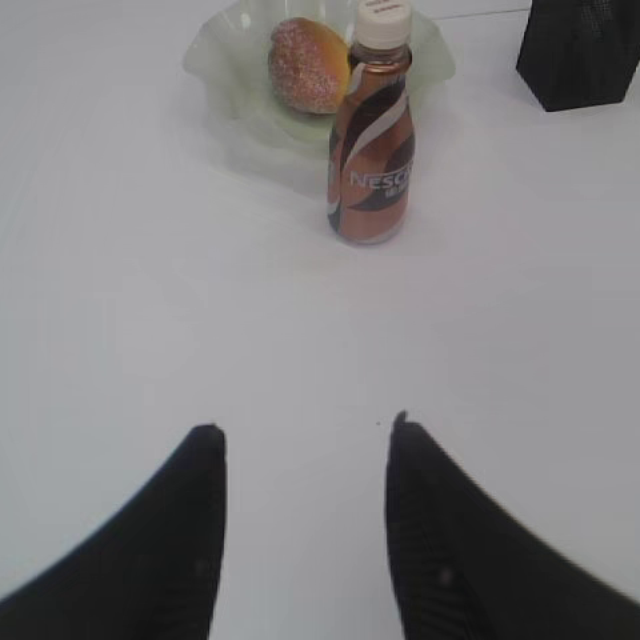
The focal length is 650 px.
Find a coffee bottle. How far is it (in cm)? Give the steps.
Pixel: (371, 143)
Edge pixels: (337, 120), (413, 122)
Size in pixels = sqrt((413 - 337)**2 + (122 - 120)**2) = 76 px
Real size ~ 4.8 cm
Depth = focal length * real size / size in pixels = 650 * 4.8 / 76 = 41.1 cm
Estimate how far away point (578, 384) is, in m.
0.401
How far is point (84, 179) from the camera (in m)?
0.527
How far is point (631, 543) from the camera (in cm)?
34.2
